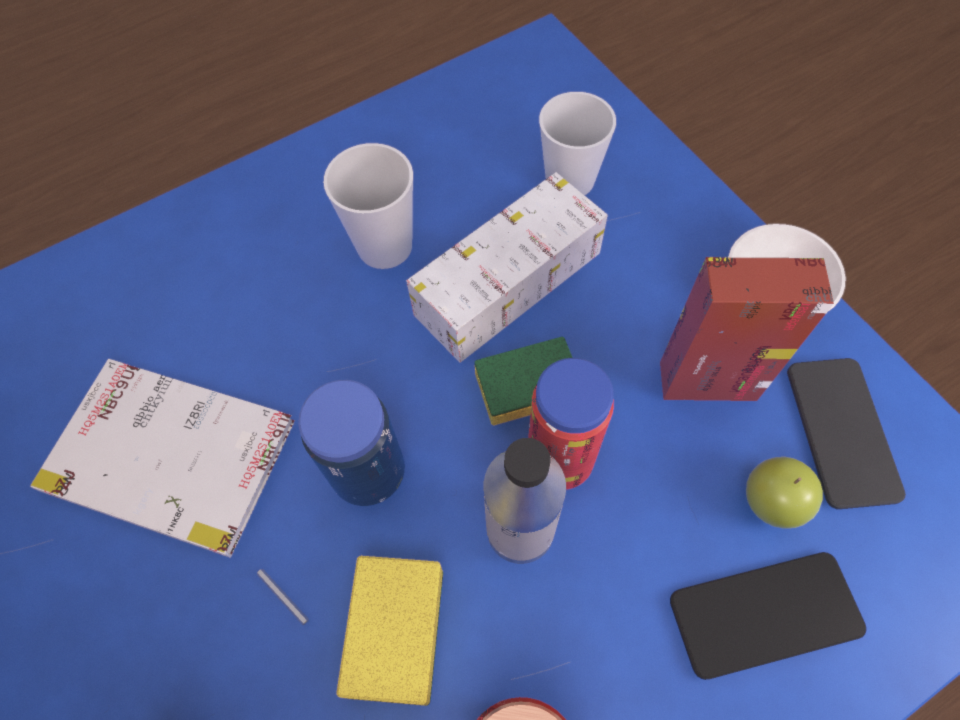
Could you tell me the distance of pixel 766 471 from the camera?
61.0cm

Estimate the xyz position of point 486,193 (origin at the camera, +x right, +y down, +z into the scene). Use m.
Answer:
(0.007, -0.185, 0.809)

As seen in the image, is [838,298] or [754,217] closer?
[838,298]

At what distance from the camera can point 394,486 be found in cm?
64.3

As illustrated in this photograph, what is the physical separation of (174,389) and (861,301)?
54.63 inches

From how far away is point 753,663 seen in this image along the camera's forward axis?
22.86 inches

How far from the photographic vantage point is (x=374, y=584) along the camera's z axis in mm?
588

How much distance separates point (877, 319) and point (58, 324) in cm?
147.4

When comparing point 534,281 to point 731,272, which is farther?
point 534,281

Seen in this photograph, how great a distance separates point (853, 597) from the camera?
23.72 inches

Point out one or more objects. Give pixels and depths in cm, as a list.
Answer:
- bottle (523,501): 49.3 cm

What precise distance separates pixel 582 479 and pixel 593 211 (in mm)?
261

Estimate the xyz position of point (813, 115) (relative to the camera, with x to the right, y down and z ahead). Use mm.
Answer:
(809, -593, 1771)

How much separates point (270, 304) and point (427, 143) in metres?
0.264

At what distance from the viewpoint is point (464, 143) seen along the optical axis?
0.843 metres

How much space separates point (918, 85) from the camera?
1.807m

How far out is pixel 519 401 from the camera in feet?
2.182

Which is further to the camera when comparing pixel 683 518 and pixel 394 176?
pixel 394 176
